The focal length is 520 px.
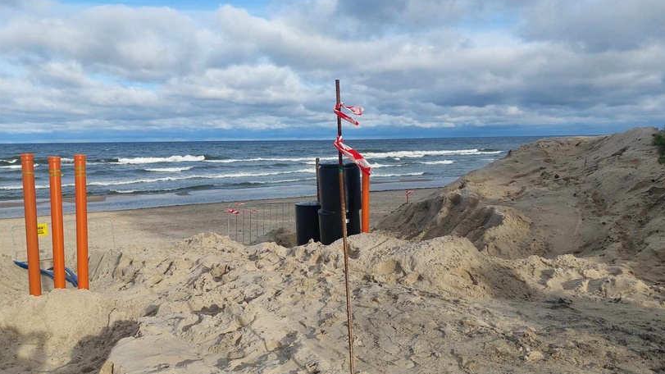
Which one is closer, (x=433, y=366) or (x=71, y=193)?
(x=433, y=366)

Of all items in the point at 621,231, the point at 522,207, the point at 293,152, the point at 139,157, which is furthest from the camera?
the point at 293,152

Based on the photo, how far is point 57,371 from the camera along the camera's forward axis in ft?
14.3

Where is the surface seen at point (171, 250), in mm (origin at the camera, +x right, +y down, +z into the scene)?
(-2369, 937, 7682)

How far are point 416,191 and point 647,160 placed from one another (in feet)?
50.5

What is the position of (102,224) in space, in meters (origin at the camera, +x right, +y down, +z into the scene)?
(-6.69, 1.09, 15.21)

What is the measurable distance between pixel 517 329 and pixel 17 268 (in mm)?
7316

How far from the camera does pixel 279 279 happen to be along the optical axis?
5502 mm

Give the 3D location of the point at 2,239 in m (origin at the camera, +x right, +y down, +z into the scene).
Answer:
(-8.24, 1.30, 13.06)

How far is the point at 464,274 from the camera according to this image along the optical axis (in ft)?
17.7

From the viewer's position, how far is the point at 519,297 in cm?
506

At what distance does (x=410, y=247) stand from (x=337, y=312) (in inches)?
70.0

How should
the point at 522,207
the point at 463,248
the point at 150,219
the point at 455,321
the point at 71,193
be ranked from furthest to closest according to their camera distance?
the point at 71,193, the point at 150,219, the point at 522,207, the point at 463,248, the point at 455,321

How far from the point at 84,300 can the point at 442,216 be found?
242 inches

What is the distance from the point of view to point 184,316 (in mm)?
4561

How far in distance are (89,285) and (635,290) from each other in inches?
255

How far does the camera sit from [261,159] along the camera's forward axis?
48.6 metres

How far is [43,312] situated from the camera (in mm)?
5066

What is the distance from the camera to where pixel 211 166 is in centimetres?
4048

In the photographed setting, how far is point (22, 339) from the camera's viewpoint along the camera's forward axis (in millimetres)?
4835

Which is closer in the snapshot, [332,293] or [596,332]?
[596,332]

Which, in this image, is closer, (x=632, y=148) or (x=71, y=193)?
(x=632, y=148)

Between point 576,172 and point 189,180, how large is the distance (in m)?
25.1
